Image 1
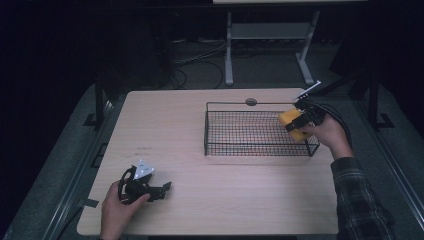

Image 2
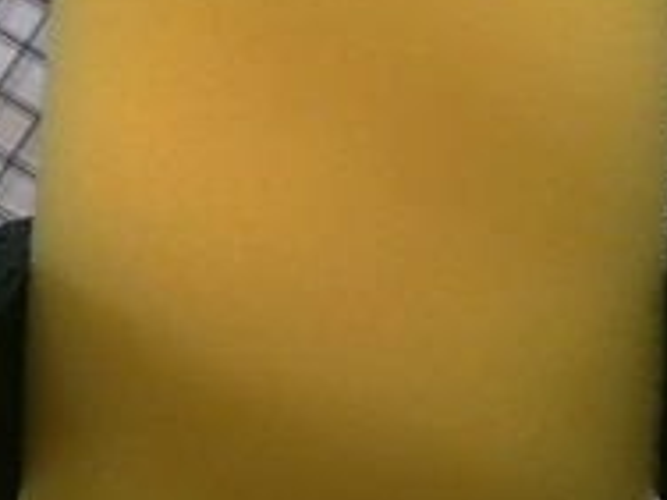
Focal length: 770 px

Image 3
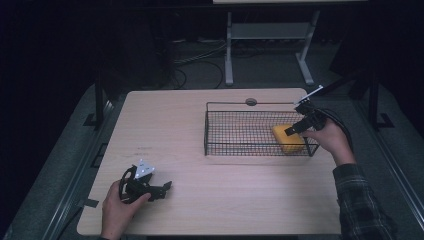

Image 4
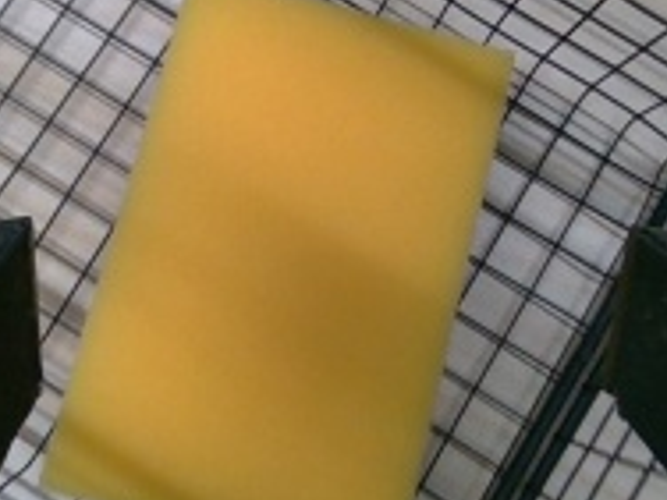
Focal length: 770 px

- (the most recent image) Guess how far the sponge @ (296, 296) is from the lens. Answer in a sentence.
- That's 14.7 cm.
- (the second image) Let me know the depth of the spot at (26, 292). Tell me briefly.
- 7.9 cm, roughly.
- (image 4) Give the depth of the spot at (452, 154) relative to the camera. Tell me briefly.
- Around 15.4 cm.
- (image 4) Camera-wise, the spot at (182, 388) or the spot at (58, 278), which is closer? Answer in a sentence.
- That's the spot at (182, 388).
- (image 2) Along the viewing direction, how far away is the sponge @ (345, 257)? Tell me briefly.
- Roughly 8.0 cm.
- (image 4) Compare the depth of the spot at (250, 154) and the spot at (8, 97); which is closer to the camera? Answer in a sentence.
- The spot at (250, 154) is closest.
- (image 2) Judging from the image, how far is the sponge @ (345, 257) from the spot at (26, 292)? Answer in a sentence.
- That's roughly 3.4 cm.
